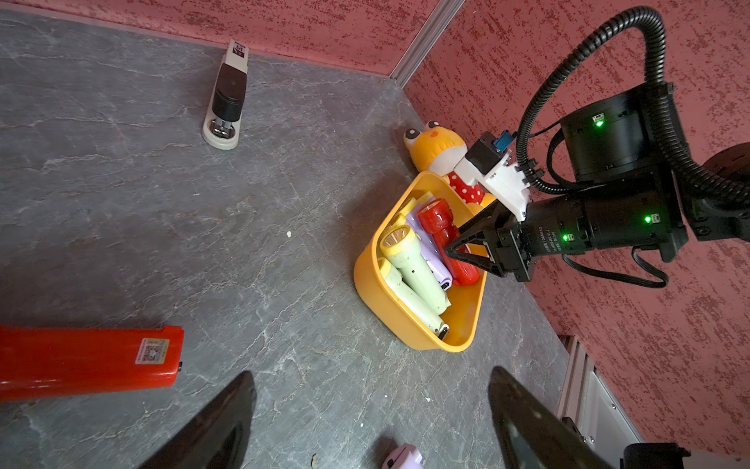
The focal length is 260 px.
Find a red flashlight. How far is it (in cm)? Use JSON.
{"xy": [436, 215], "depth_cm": 36.3}
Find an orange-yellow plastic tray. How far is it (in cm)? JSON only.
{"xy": [379, 297], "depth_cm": 28.5}
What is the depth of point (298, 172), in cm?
35.6
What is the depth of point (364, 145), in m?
0.467
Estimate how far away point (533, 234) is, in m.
0.275
